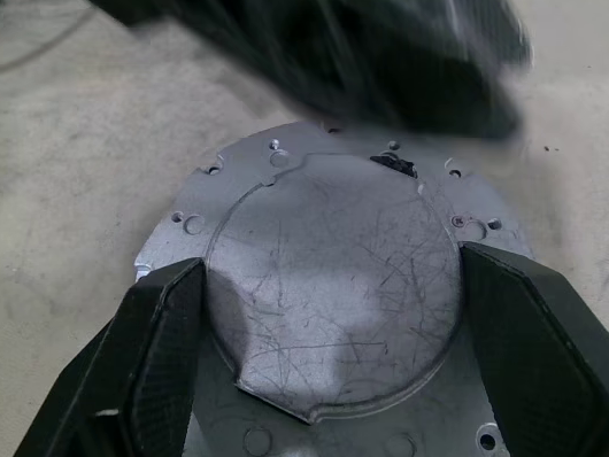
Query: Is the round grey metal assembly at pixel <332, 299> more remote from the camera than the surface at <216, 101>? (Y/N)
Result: N
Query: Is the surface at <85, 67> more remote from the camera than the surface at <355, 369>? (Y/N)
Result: Y
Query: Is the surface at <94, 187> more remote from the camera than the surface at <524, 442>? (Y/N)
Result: Y
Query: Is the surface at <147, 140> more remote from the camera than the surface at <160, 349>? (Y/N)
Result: Y
